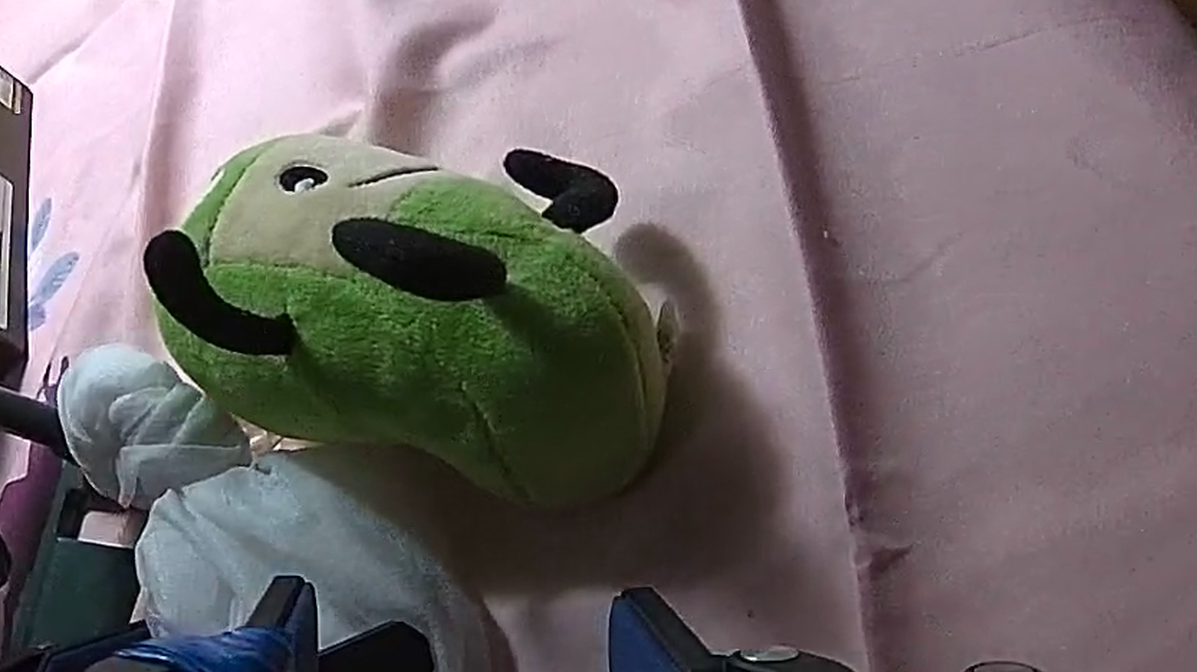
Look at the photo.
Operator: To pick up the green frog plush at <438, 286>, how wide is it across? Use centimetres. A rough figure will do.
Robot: 6 cm
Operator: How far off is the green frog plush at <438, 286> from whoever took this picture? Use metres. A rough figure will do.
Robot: 0.19 m
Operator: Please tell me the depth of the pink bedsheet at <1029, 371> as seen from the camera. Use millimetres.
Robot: 194 mm
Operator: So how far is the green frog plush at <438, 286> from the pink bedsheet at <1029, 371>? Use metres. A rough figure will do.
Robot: 0.12 m
